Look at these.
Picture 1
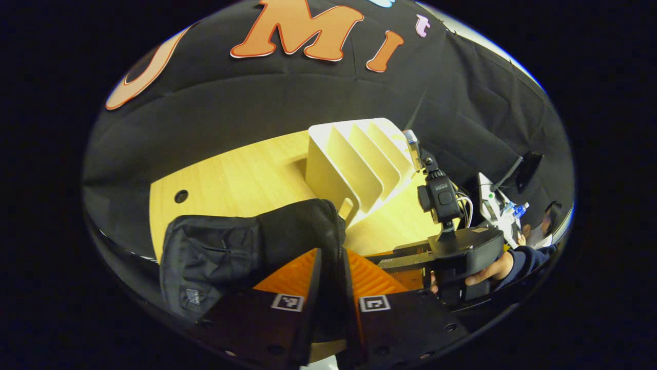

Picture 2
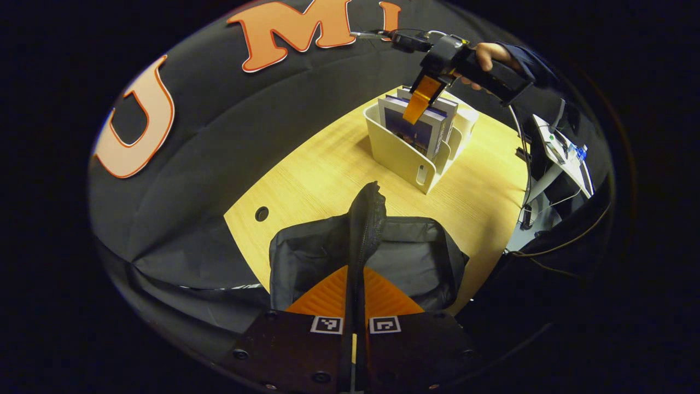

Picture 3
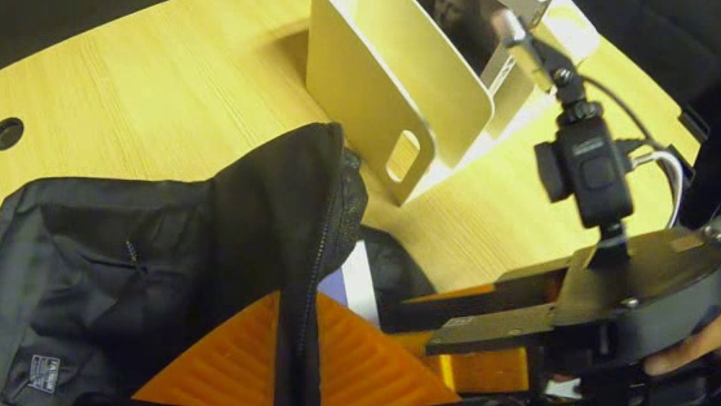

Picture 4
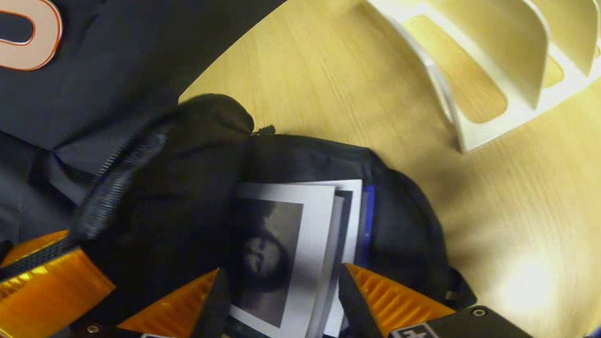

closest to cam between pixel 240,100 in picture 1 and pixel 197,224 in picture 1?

pixel 197,224 in picture 1

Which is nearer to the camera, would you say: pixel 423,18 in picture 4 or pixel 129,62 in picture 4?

pixel 423,18 in picture 4

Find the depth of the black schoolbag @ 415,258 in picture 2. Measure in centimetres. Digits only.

35.7

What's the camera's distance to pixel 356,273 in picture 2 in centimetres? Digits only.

12.1

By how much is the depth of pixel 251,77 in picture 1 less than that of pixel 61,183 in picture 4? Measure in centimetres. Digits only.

26.4

